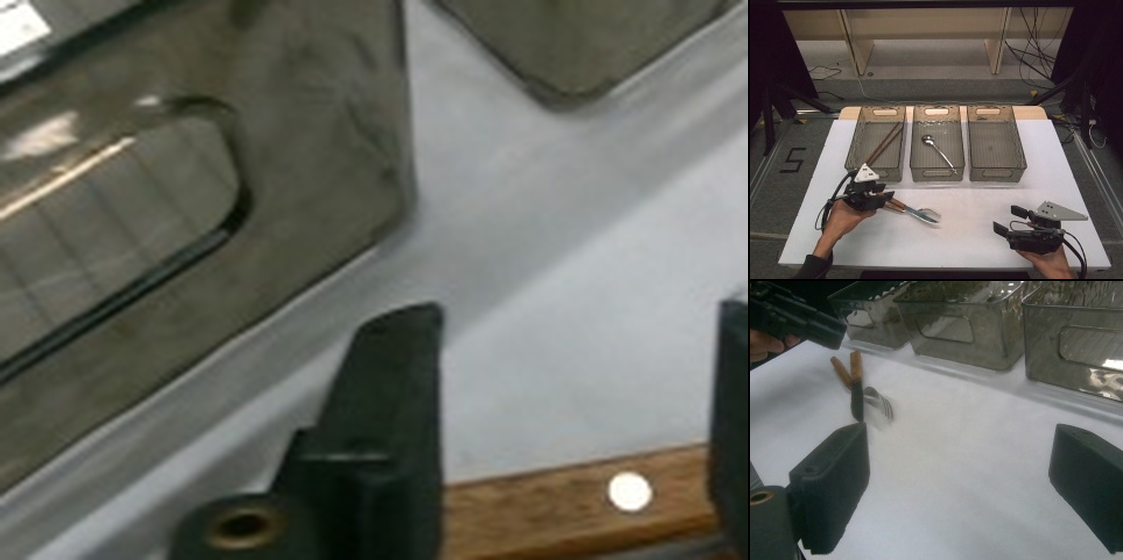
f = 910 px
**Question:** Figure out whether the knife handle at pixel [562, 512] or point [118, 269] is nearer the camera. Answer in a sentence.
**Answer:** The knife handle at pixel [562, 512] is closest.

**Question:** How much distance separates the camera from point [620, 202]? In meters, please. Tell me briefly.
**Answer:** 0.178 metres, roughly.

**Question:** Of point [122, 320] and point [649, 302], which lies nearer to the camera? Tell me briefly.
**Answer:** Point [122, 320], it seems.

**Question:** how far is point [140, 202] from the knife handle at pixel [562, 512] in real life
In meters, please. Answer in a sentence.
**Answer:** I'd say 0.101 metres.

**Question:** point [140, 202] further than 0.24 metres from cam
**Answer:** No.

**Question:** Which has the larger distance to the camera, point [494, 122] or point [737, 520]? Answer in a sentence.
**Answer:** Point [494, 122], it's more distant.

**Question:** What's the spatial distance between point [122, 320] and point [494, 122]? In meters, please. Tell me briefly.
**Answer:** Best guess: 0.088 metres.

**Question:** If you measured straight from point [737, 520] to point [118, 269] with a ruler, what would you get? In meters, please. Tell me briefly.
**Answer:** Just about 0.125 metres.

